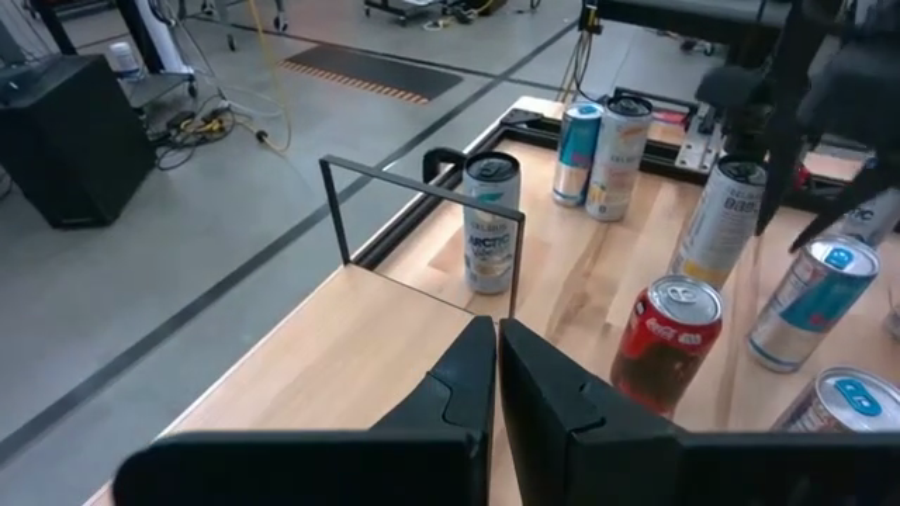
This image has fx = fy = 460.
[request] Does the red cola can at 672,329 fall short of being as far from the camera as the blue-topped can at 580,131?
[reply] yes
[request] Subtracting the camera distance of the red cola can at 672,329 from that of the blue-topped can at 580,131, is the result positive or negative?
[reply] positive
